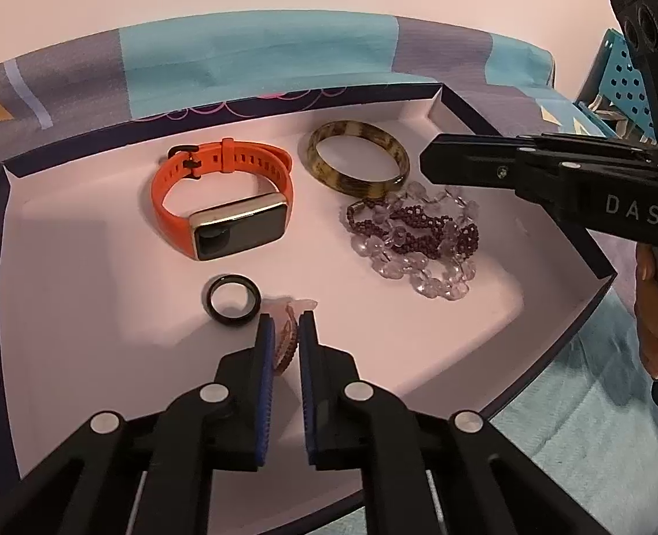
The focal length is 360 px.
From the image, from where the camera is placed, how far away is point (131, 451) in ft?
0.202

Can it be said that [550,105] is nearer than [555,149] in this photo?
No

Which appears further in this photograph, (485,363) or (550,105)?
(550,105)

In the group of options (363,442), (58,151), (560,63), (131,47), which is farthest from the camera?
(560,63)

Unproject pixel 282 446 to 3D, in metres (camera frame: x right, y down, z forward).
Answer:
(-0.015, 0.065, 0.117)

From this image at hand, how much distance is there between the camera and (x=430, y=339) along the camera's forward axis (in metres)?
0.155

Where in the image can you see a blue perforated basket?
(631,85)

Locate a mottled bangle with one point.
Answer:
[358, 190]

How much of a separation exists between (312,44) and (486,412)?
293mm

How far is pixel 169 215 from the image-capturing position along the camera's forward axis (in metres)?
0.135

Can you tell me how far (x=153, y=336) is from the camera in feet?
0.416

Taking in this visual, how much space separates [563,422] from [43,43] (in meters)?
0.410

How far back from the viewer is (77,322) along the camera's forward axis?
120mm

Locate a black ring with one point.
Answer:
(211, 303)

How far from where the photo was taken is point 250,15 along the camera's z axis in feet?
0.741

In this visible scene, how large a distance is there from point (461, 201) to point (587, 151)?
88mm

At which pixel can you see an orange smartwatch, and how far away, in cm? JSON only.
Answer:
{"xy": [224, 206], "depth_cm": 13.8}

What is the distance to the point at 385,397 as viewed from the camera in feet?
0.262

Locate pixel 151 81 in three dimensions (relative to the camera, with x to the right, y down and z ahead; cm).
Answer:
(-13.2, -13.9, 21.7)

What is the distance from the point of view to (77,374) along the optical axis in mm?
109
